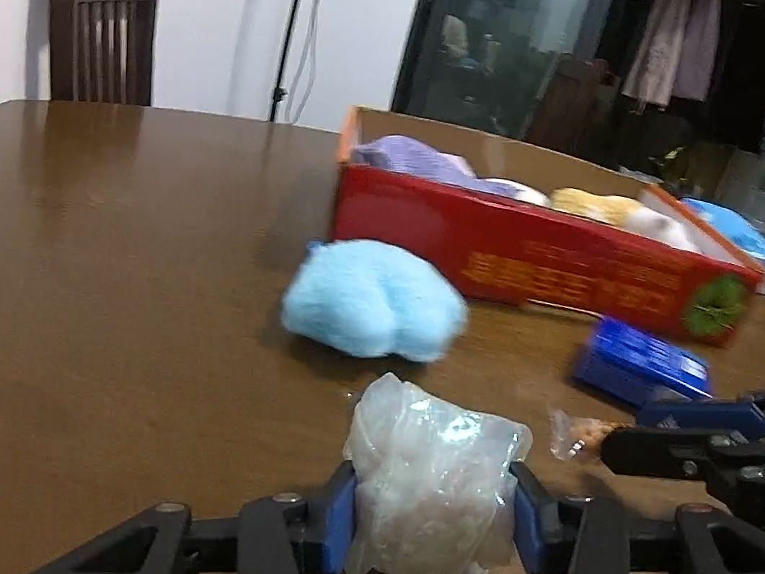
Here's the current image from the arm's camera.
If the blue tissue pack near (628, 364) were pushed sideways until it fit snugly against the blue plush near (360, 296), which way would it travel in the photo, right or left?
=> Left.
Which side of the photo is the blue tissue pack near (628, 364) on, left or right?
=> Right.
